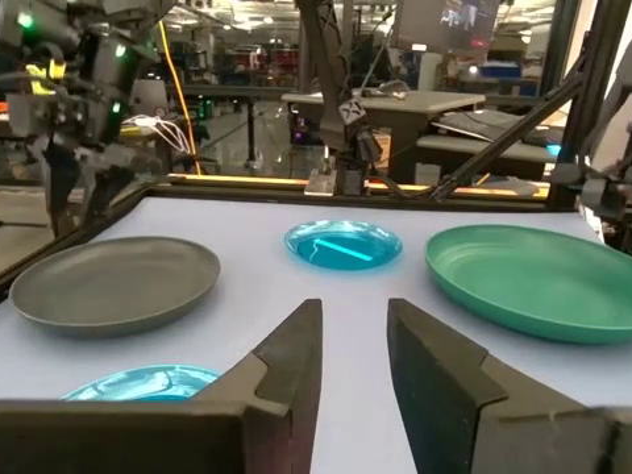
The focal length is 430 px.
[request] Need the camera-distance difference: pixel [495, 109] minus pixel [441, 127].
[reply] Approximately 23.8 centimeters
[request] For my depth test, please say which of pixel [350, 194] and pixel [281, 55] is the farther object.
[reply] Pixel [281, 55]
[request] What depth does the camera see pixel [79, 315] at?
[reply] Approximately 40.4 centimeters
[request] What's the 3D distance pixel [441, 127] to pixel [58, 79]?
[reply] Approximately 91.1 centimeters
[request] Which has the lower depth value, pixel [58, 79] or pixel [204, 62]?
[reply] Pixel [58, 79]
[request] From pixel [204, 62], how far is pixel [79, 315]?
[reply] Approximately 309.9 centimeters
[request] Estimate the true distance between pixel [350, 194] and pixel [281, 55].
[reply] Approximately 274.9 centimeters
